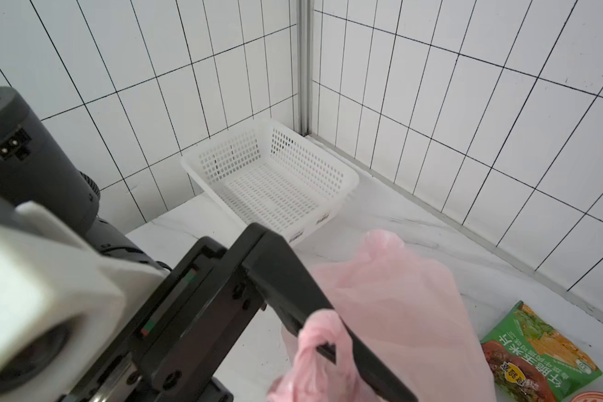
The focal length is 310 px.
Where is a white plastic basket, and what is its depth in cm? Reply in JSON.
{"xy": [278, 183], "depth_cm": 78.5}
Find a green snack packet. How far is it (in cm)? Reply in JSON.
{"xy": [539, 365], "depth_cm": 45.7}
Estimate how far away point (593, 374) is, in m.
0.453
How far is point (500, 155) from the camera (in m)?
0.576
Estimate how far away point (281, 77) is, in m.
0.835
